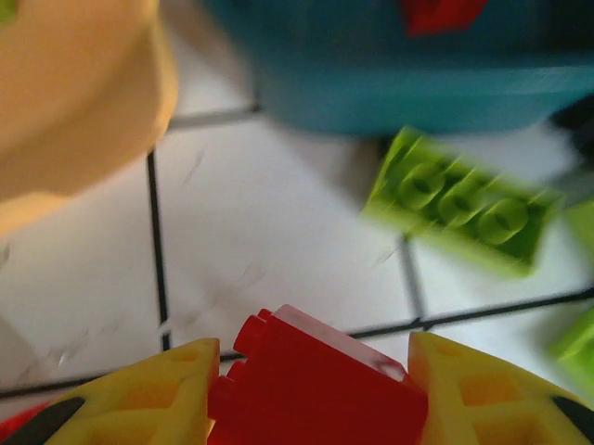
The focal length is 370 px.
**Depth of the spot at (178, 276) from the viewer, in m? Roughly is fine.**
It's about 0.15 m away.

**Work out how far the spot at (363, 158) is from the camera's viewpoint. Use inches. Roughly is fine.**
Maybe 6 in.

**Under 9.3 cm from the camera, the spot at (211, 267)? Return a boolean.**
False

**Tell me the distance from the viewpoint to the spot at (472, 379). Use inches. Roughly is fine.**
3 in, roughly.

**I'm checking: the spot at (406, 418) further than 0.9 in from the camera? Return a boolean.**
True

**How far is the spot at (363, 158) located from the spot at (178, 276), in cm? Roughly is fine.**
The distance is about 9 cm.

